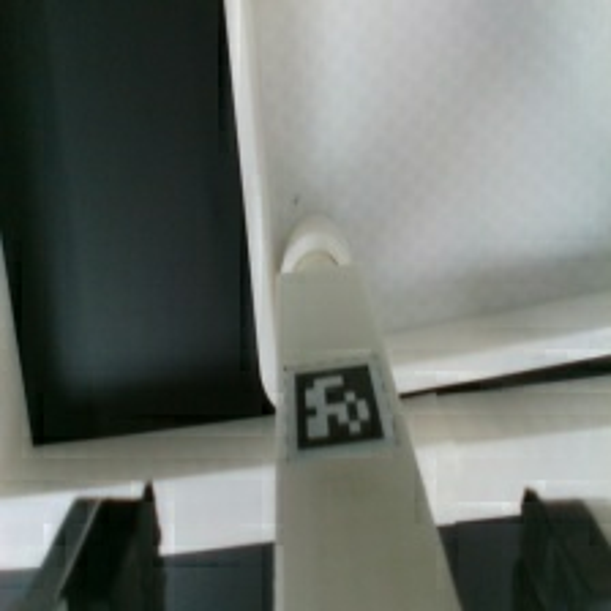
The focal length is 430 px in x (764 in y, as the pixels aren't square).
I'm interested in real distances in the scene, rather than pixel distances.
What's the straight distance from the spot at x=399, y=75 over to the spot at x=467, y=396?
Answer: Around 8.9 centimeters, point to point.
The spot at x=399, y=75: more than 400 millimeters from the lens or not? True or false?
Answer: false
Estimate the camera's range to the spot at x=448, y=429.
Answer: Somewhere near 18.8 centimeters.
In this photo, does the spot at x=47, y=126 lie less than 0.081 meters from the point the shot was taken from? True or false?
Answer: false
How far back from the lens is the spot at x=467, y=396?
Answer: Estimated at 20.3 centimeters.
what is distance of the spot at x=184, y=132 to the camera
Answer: 19.5 centimeters or so.
